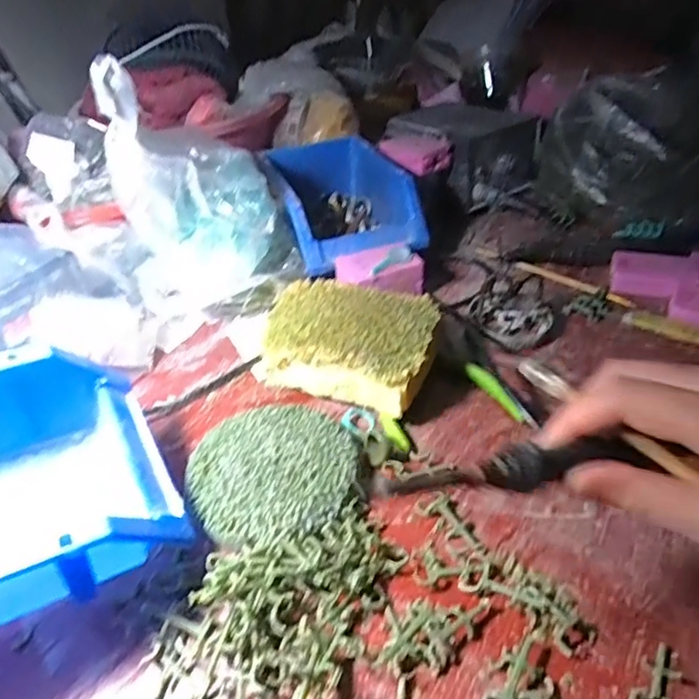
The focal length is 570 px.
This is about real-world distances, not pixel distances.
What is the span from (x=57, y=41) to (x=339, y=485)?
1130 millimetres

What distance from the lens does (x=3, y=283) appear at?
392 mm

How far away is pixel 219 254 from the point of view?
0.477 meters

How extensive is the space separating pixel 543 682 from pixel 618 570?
0.081 m

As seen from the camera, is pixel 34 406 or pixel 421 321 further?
pixel 421 321

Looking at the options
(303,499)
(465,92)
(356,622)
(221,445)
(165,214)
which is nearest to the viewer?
(356,622)

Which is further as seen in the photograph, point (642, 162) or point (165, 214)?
point (642, 162)

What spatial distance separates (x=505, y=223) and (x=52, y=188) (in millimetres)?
461

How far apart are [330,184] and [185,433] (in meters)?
0.354

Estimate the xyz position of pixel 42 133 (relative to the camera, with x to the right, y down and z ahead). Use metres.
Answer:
(-0.301, -0.211, 0.562)

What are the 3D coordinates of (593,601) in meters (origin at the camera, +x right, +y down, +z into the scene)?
(0.126, 0.130, 0.297)

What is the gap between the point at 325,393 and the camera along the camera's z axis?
1.351 feet

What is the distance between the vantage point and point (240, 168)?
0.497 metres

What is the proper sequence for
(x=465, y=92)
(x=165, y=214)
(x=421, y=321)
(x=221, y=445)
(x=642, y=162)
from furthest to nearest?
(x=465, y=92)
(x=642, y=162)
(x=165, y=214)
(x=421, y=321)
(x=221, y=445)

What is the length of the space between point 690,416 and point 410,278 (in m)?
0.303

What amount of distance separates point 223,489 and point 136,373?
0.158m

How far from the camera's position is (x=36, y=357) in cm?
31.2

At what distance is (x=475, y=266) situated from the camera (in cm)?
57.1

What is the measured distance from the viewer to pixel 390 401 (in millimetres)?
387

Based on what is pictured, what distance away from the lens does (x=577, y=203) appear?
0.603m

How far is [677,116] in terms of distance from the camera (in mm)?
575

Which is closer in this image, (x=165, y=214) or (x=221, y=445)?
(x=221, y=445)

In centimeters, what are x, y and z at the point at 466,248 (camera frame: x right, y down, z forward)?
(12.1, -10.5, 59.6)
